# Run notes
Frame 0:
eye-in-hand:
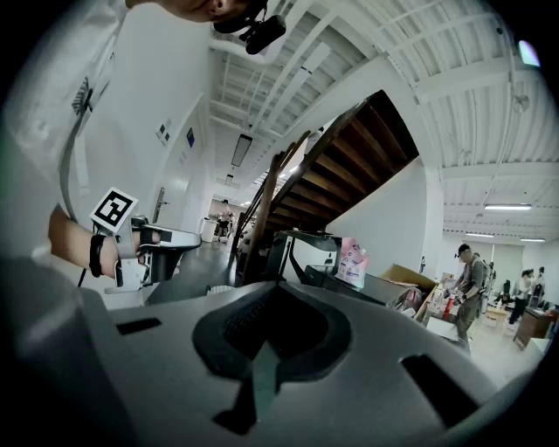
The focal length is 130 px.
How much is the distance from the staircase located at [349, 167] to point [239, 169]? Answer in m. 3.21 m
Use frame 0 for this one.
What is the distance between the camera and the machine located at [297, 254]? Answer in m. 1.24 m
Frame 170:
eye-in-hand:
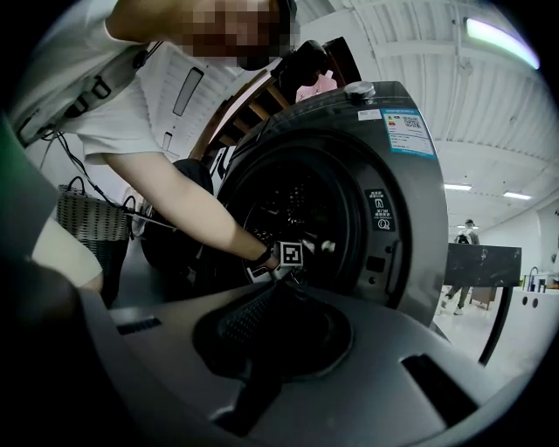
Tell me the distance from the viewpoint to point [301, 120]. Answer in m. 0.26 m
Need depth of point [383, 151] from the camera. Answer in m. 0.14 m
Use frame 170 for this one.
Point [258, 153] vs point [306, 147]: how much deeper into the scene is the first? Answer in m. 0.10 m
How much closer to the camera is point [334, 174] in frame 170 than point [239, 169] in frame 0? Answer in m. 3.60 m
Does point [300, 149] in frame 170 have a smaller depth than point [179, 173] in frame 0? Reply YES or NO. YES
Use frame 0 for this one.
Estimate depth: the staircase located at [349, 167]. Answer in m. 1.59 m
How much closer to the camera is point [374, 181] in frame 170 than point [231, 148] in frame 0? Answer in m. 2.53 m
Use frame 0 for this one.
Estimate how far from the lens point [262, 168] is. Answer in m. 3.14 m
